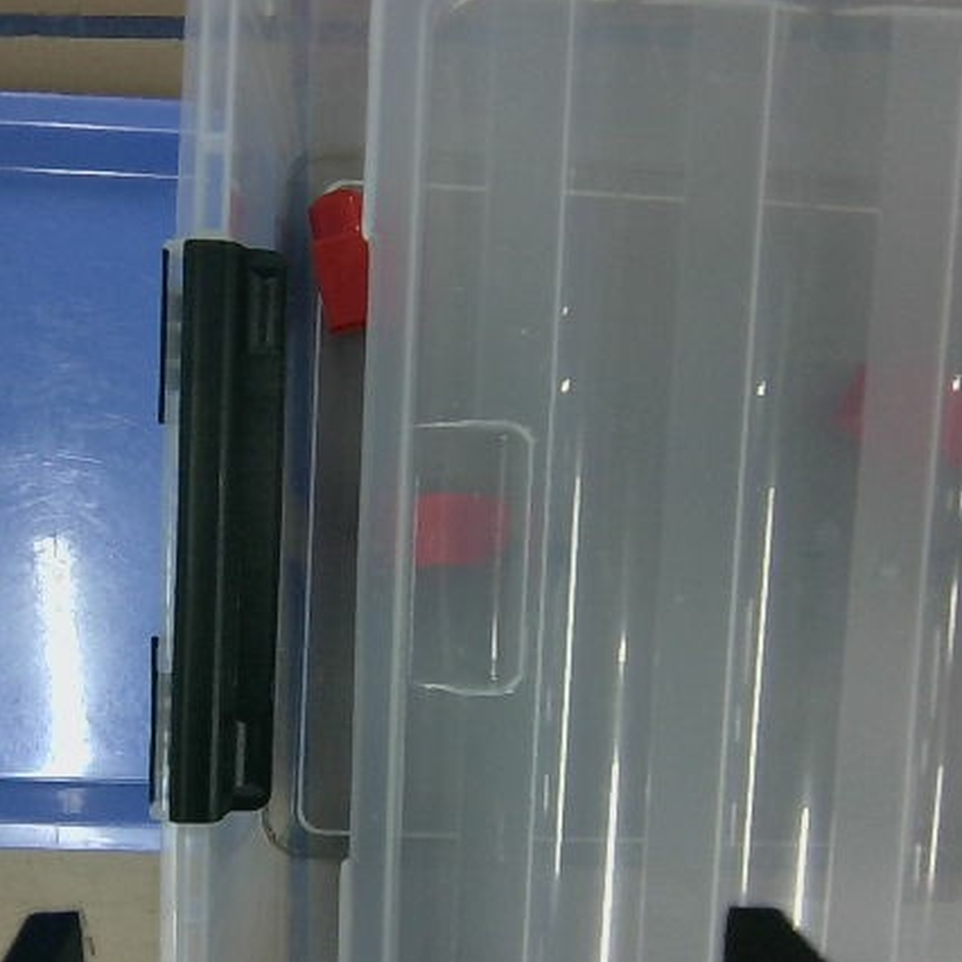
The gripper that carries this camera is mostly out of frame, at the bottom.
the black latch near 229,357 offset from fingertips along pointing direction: 0.166 m
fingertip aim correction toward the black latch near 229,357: 0.042 m left; 0.097 m up
